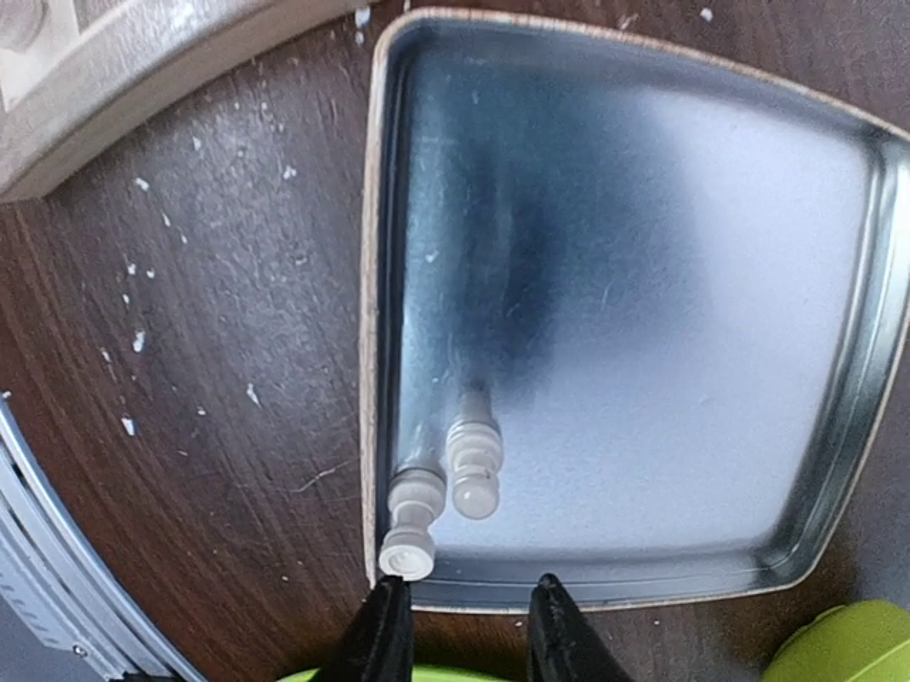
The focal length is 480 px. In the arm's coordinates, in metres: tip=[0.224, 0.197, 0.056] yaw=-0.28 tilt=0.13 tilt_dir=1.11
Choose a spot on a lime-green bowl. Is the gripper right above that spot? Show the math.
Lime-green bowl: pixel (829, 647)
Where the gripper would land: (466, 514)
Offset right in the picture: about 0.166 m
Offset up in the picture: about -0.104 m
Picture right, in the arm's axes = (cos(yaw), sin(yaw)) = (cos(-0.28), sin(-0.28)) = (0.961, -0.276)
Picture up, in the arm's axes = (-sin(yaw), cos(yaw)) = (0.276, 0.961)
Move = offset right * picture right + offset up * picture up = 0.166 * (0.961, -0.276) + (-0.104) * (0.276, 0.961) = (0.131, -0.146) m
New position = tip + move = (0.224, 0.197) + (0.131, -0.146) = (0.355, 0.051) m
Length of the move = sqrt(0.131^2 + (-0.146)^2) = 0.196 m
Lined up (within 0.02 m)? 0.196 >= 0.02, so no
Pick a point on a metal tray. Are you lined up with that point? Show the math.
Metal tray: pixel (633, 235)
Where the gripper would land: (466, 514)
Offset right in the picture: about 0.045 m
Offset up in the picture: about 0.070 m
Picture right, in the arm's axes = (cos(yaw), sin(yaw)) = (cos(-0.28), sin(-0.28)) = (0.961, -0.276)
Picture up, in the arm's axes = (-sin(yaw), cos(yaw)) = (0.276, 0.961)
Move = offset right * picture right + offset up * picture up = 0.045 * (0.961, -0.276) + 0.070 * (0.276, 0.961) = (0.063, 0.055) m
New position = tip + move = (0.224, 0.197) + (0.063, 0.055) = (0.287, 0.252) m
Length of the move = sqrt(0.063^2 + 0.055^2) = 0.084 m
Lined up (within 0.02 m)? 0.084 >= 0.02, so no
